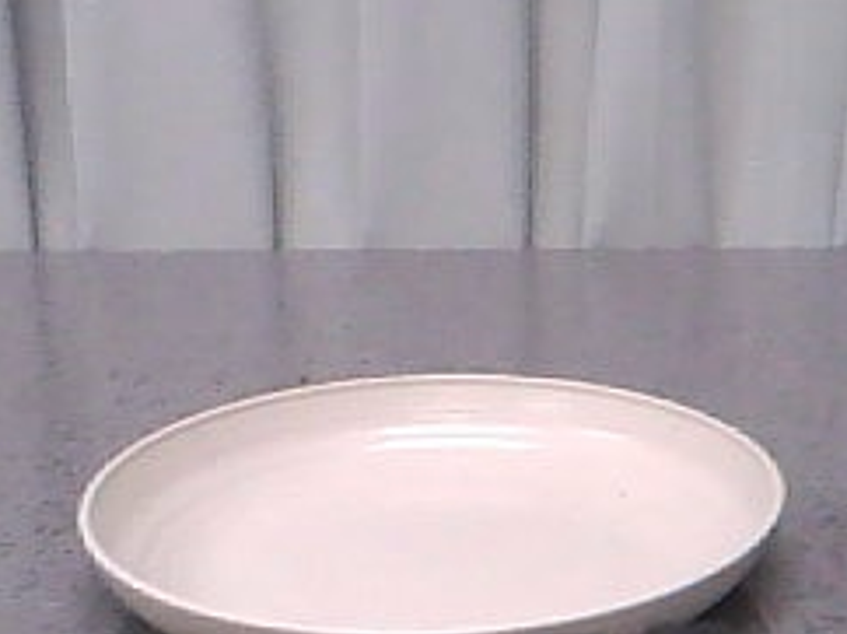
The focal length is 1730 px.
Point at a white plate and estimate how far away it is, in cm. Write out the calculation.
Position in the image: (379, 534)
Endpoints: (82, 530), (771, 530)
Size in the image = 771 - 82 = 689 px
Physical size ≈ 18.5 cm
Distance = focal length * physical size / size in the image = 1730 * 18.5 / 689 = 46.5 cm
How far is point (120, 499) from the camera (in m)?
0.489
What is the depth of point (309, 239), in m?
0.890
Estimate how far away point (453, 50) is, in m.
0.861
